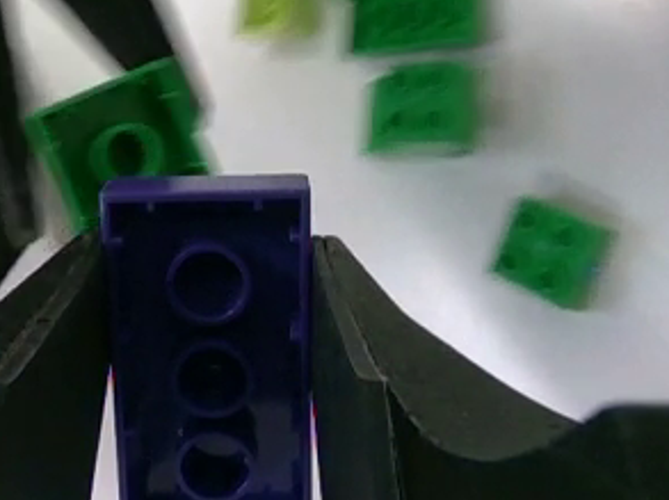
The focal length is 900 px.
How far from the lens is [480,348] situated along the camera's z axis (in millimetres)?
359

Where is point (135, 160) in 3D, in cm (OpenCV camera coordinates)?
(-4.2, -1.9, 18.7)

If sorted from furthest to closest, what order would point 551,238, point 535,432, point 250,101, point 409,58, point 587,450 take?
point 250,101
point 409,58
point 551,238
point 535,432
point 587,450

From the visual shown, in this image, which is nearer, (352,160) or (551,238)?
(551,238)

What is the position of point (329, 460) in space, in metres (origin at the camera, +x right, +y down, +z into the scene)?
(-0.001, 0.025, 0.112)

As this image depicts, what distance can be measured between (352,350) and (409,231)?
28.7cm

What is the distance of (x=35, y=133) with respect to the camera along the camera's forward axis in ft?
0.58

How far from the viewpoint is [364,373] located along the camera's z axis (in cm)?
8.9

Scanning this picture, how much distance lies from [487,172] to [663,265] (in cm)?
7.6

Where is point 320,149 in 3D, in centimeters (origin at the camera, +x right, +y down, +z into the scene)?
(-0.7, -4.7, 41.4)

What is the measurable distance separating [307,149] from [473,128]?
0.10 metres

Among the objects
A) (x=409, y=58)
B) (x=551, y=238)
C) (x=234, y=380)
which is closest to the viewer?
(x=234, y=380)

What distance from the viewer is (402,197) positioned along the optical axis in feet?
1.26

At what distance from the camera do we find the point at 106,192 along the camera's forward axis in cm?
13.3

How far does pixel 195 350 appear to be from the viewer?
0.14 meters

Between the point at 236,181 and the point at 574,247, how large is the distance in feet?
0.67

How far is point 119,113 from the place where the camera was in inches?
7.24

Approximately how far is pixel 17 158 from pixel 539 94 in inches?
8.89

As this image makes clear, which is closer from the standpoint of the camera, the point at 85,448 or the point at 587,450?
the point at 587,450

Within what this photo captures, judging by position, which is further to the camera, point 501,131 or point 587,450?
point 501,131

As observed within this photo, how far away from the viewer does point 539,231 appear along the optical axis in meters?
0.33

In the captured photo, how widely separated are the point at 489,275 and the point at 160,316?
234 millimetres

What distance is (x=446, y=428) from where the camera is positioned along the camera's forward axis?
0.07m
